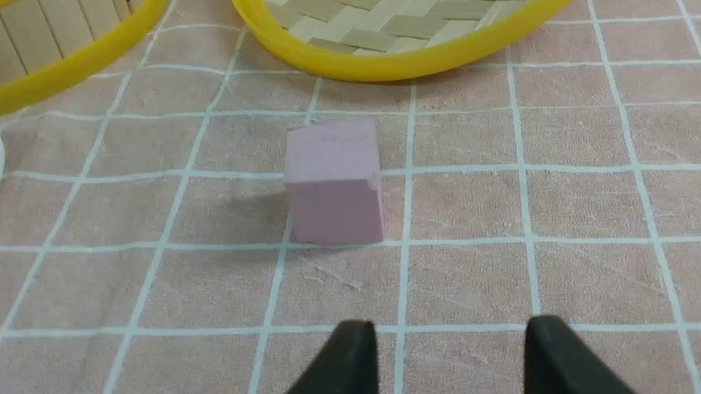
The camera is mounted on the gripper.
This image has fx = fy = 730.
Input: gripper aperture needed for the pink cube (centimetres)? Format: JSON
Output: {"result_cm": 3.4}
